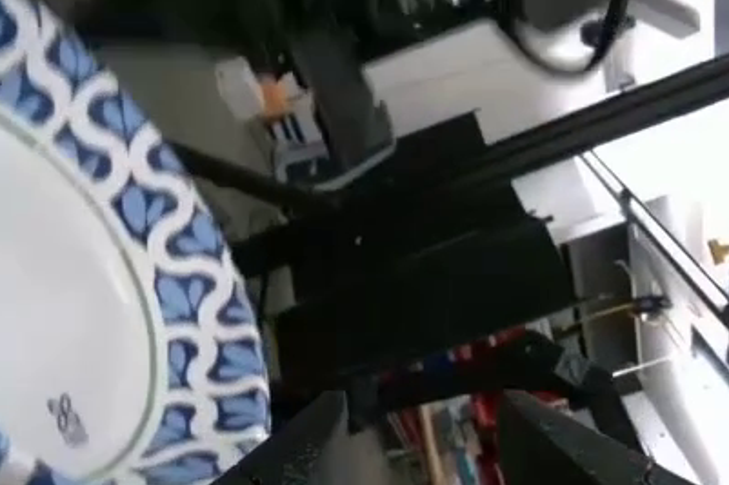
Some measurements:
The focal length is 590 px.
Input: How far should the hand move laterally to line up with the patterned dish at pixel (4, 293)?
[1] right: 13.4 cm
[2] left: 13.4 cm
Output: [2]
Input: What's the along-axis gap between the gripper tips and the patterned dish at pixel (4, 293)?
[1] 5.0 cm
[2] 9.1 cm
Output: [2]
